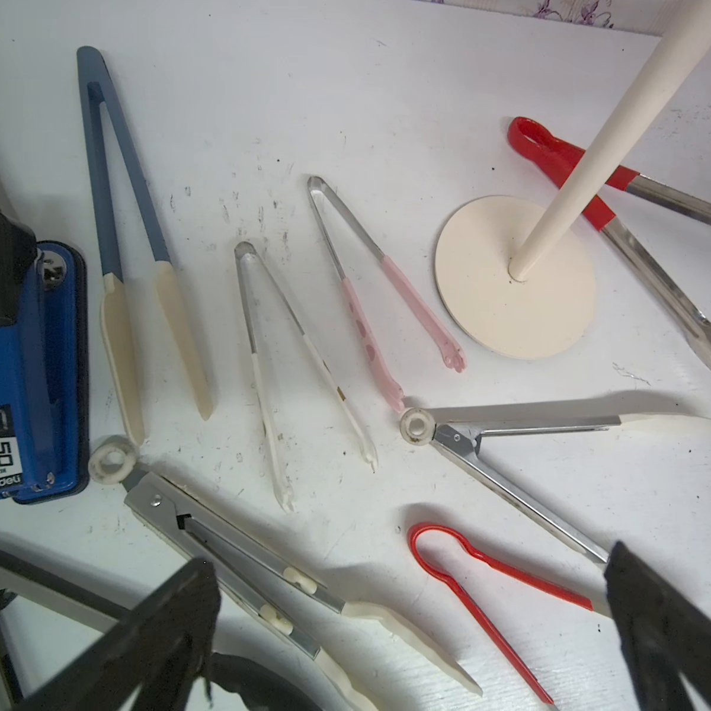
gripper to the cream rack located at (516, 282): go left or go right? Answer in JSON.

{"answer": "right"}

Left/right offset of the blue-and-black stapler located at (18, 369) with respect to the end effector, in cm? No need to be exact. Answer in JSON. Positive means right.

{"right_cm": -21}

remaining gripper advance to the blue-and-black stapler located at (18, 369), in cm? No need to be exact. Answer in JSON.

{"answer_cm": 12}

